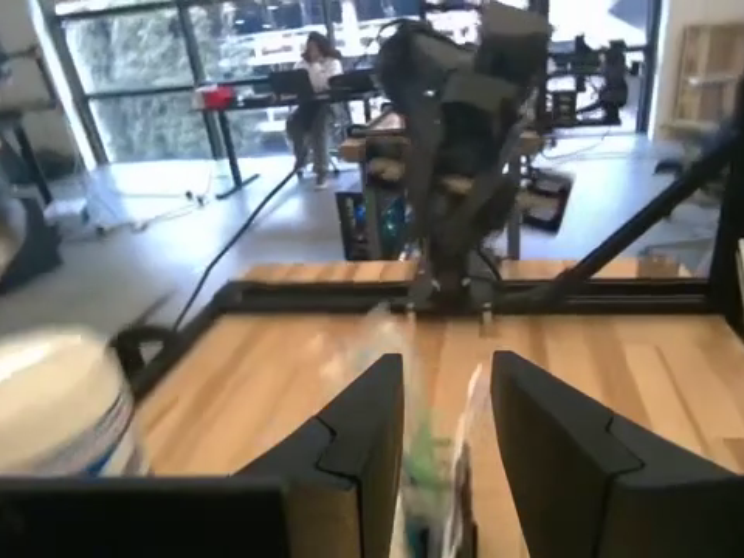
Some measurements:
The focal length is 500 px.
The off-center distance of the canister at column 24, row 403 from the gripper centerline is 0.214 m to the left.
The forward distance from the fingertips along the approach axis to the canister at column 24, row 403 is 0.129 m.
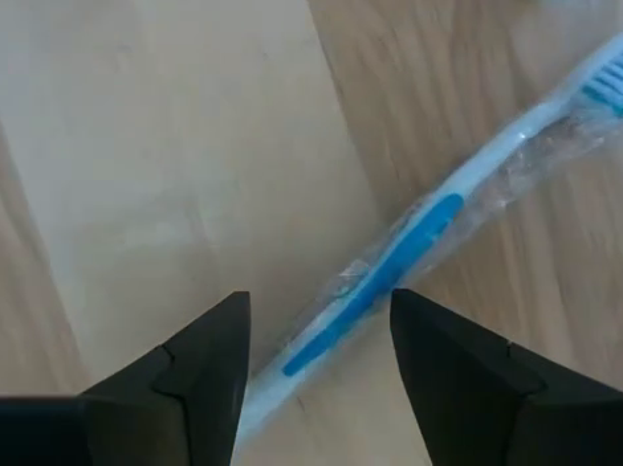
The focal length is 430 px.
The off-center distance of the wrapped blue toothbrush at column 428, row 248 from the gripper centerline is 0.026 m to the right.
